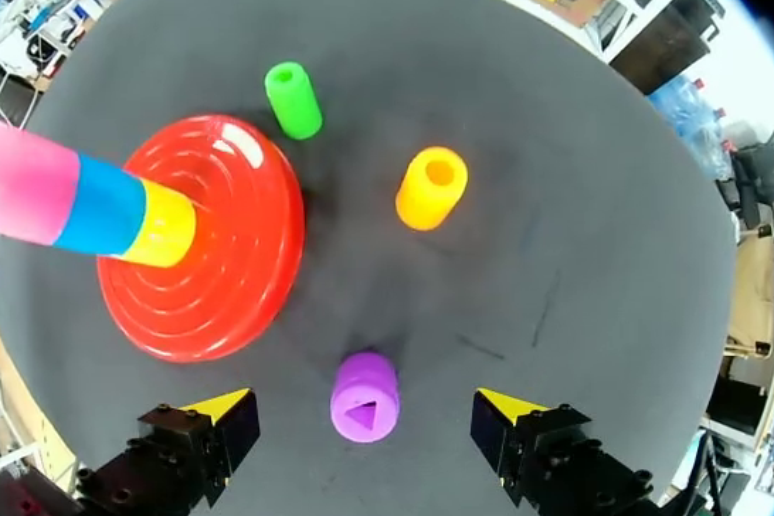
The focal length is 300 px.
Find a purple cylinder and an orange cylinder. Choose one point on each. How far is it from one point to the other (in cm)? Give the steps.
Purple cylinder: pixel (366, 397), depth: about 12.5 cm
Orange cylinder: pixel (431, 187), depth: about 12.6 cm
Gap across the image: about 9.6 cm
Depth gap = 12.6 - 12.5 = 0.1 cm
Total distance = sqrt(gap across the image^2 + depth gap^2) = sqrt(9.6^2 + 0.1^2) = 9.6 cm
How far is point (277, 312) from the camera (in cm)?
17.4
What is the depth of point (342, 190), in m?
0.178
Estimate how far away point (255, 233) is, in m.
0.157
